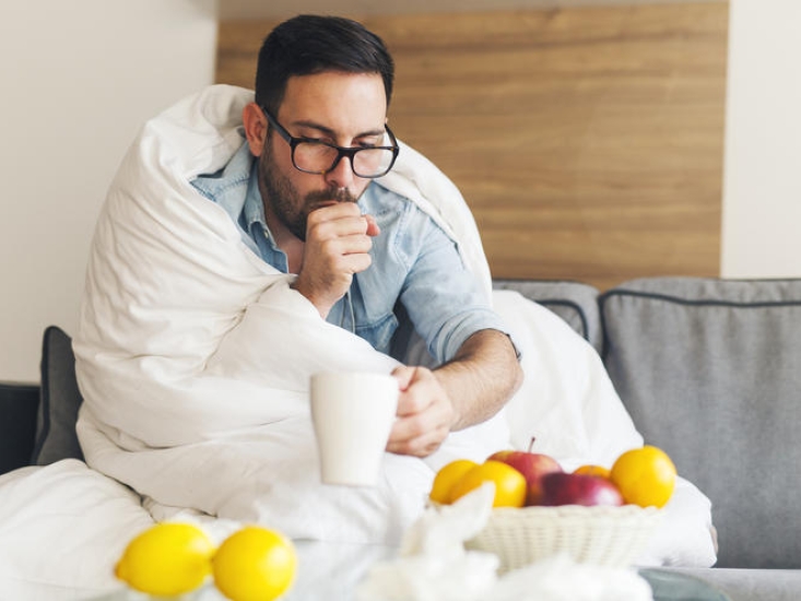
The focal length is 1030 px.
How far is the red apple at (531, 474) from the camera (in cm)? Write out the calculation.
Edge pixels: (494, 453), (537, 503)
Physical size ≈ 5.9 cm
Size in pixels = √((537 − 494)² + (503 − 453)²) = 66 px
Depth = focal length × physical size ÷ size in pixels = 1030 × 5.9 ÷ 66 = 92.1 cm
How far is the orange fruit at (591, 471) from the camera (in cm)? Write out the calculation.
Edge pixels: (574, 470), (610, 475)
Physical size ≈ 3.4 cm
Size in pixels = √((610 − 574)² + (475 − 470)²) = 36 px
Depth = focal length × physical size ÷ size in pixels = 1030 × 3.4 ÷ 36 = 97.3 cm
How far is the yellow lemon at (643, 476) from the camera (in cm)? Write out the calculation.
Edge pixels: (609, 475), (677, 475)
Physical size ≈ 5.9 cm
Size in pixels = 677 − 609 = 68 px
Depth = focal length × physical size ÷ size in pixels = 1030 × 5.9 ÷ 68 = 89.4 cm
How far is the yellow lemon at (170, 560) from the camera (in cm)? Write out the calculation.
Edge pixels: (115, 567), (211, 567)
Physical size ≈ 7.0 cm
Size in pixels = 211 − 115 = 96 px
Depth = focal length × physical size ÷ size in pixels = 1030 × 7.0 ÷ 96 = 75.1 cm
